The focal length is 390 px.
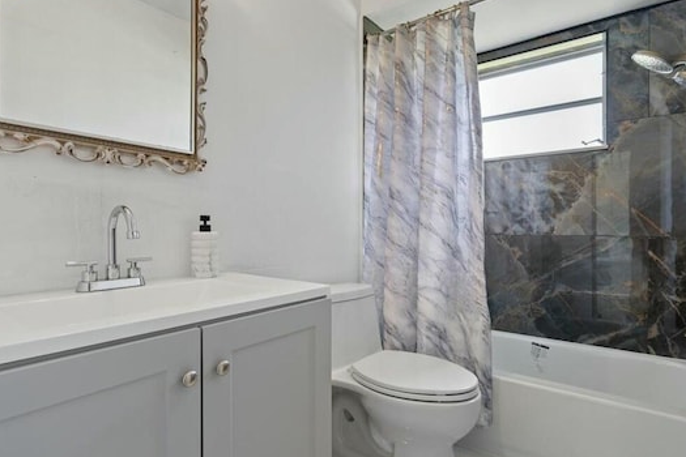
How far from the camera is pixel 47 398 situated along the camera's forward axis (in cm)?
64

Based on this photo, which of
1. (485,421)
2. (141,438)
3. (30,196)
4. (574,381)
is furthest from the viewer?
(574,381)

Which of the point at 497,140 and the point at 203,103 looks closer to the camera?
the point at 203,103

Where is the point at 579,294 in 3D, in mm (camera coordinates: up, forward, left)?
(-379, 2189, -1361)

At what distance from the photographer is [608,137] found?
6.86ft

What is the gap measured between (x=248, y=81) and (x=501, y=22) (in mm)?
1531

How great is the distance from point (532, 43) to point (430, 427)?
226 cm

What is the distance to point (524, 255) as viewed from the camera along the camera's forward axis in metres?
2.37

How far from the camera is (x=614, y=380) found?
194cm

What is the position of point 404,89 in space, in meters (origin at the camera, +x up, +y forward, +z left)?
(0.71, 1.97, -0.32)

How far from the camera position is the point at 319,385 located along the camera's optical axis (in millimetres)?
1082

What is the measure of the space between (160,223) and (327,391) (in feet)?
2.45

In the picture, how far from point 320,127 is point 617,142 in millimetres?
1612

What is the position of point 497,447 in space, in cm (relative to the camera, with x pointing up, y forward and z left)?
(-99, 175, -70)

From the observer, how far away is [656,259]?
1.96 metres

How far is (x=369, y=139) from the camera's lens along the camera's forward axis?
213cm

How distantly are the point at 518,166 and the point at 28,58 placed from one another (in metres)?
2.34

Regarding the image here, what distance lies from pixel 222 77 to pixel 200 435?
1196 millimetres

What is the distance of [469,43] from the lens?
178 centimetres

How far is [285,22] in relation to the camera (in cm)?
173

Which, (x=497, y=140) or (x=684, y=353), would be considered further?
(x=497, y=140)

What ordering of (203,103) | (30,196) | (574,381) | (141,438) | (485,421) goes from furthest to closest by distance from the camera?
(574,381) → (485,421) → (203,103) → (30,196) → (141,438)

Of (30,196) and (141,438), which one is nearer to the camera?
(141,438)
